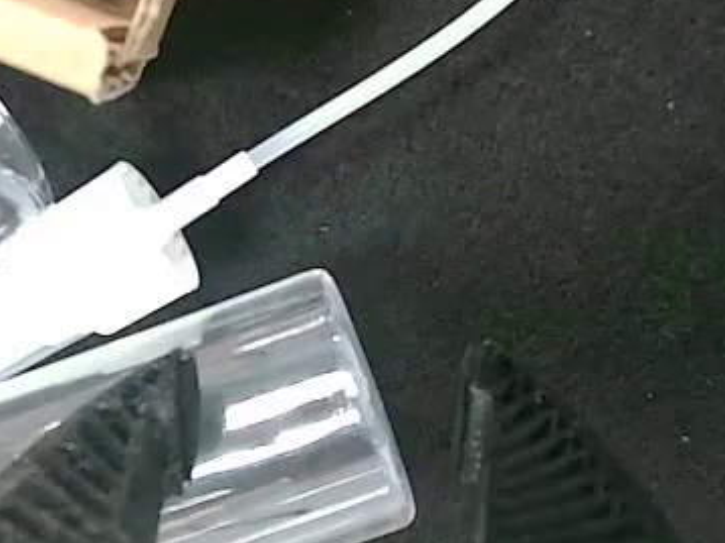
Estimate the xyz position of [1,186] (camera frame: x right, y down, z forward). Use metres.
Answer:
(-0.057, -0.013, 0.140)

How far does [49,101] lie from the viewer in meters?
0.14

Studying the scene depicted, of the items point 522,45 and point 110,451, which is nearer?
point 110,451

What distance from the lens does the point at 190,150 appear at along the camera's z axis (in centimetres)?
15.0

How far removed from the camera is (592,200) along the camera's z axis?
0.16m

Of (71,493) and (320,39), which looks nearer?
(71,493)

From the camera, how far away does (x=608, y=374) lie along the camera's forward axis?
0.17 meters

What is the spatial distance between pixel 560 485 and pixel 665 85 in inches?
3.11

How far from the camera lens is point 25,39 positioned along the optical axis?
3.91 inches

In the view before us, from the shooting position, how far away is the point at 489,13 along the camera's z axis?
15.0 centimetres

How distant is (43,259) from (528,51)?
0.09m

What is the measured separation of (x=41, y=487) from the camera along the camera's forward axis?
0.10m

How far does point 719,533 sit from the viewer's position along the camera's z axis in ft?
0.58

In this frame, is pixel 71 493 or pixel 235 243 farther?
pixel 235 243

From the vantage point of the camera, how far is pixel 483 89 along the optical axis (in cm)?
15.3

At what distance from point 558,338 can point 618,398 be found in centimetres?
1.6

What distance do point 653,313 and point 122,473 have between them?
0.10 meters

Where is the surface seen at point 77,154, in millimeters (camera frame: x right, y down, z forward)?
(-47, -19, 148)

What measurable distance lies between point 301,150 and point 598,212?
0.170ft

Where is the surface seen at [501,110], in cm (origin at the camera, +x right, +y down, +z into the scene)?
(2.3, -2.7, 15.5)

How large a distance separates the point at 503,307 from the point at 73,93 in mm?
81
